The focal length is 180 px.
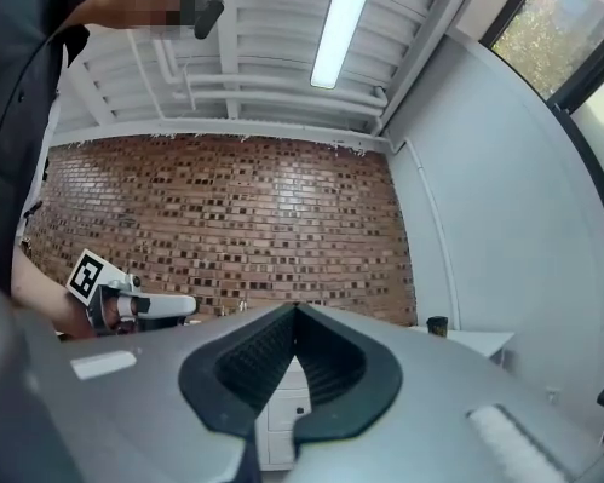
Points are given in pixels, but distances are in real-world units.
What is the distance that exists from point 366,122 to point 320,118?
1.878 ft

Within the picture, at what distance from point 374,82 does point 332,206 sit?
4.419 feet

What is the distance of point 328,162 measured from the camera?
62.67 inches

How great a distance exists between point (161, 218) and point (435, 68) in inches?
98.30

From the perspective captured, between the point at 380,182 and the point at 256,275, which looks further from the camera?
the point at 380,182

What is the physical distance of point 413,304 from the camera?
138.5cm

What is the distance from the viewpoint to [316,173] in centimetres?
153.4

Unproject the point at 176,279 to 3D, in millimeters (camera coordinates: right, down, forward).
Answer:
(-863, 282, 1127)

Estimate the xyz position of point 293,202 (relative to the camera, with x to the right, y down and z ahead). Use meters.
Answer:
(-0.066, -0.305, 1.423)

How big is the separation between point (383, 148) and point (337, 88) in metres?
0.88

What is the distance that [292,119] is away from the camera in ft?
5.94

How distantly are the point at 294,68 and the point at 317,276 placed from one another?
1.83m

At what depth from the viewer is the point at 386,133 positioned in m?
1.67

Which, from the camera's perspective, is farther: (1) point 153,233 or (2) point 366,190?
(2) point 366,190

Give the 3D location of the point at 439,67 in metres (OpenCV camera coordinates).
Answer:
(1.102, -1.302, 0.835)

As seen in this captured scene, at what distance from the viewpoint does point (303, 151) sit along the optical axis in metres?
1.57

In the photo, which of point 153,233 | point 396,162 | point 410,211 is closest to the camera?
point 153,233

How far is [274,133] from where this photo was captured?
1.55 m

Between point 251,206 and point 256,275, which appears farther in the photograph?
point 251,206

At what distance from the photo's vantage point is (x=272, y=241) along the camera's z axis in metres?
1.32

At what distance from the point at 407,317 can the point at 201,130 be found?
2485 mm

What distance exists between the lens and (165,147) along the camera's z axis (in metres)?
1.35

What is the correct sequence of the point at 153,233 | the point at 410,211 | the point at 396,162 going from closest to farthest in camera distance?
the point at 153,233 → the point at 410,211 → the point at 396,162
